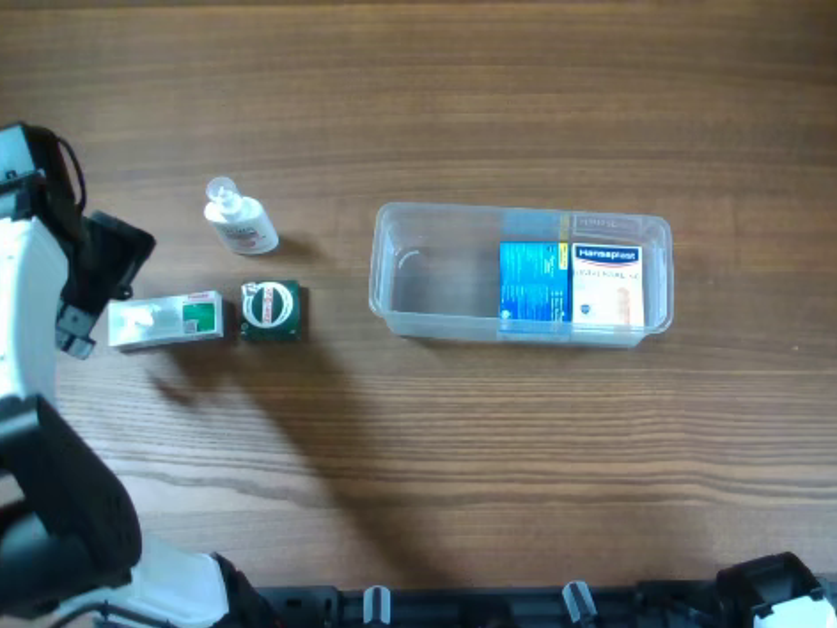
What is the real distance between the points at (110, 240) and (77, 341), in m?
0.100
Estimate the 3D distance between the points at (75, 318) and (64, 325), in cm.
1.1
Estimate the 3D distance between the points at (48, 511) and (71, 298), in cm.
32.1
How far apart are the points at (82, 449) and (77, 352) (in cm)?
32.9
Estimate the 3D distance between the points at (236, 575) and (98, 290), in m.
0.280
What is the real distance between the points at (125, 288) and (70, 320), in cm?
5.6
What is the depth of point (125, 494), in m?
0.501
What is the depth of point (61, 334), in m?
0.749
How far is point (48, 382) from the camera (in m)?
0.498
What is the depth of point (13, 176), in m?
0.630
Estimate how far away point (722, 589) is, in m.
0.713
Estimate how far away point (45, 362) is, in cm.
50.4
